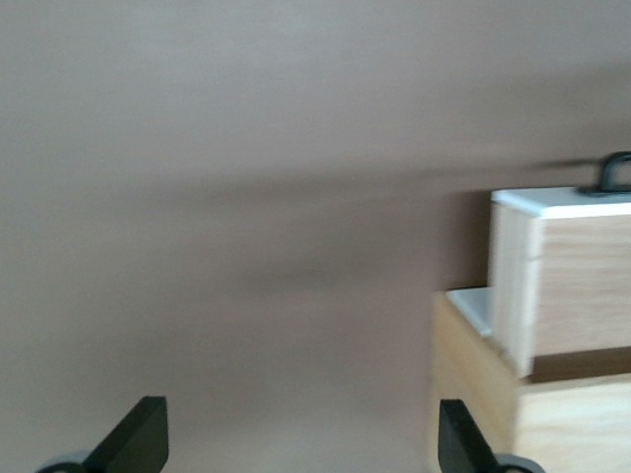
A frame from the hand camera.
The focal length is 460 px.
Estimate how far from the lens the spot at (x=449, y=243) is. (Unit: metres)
Roughly 0.538 metres from the viewpoint.

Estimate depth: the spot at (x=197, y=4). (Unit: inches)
17.3 inches or so.

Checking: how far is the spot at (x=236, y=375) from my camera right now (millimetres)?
It's roughly 558 millimetres from the lens.

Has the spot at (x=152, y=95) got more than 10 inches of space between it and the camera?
Yes

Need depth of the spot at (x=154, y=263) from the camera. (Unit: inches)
About 20.0 inches from the camera.

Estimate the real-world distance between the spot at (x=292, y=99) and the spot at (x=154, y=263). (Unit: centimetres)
About 23.1 centimetres, straight-line.

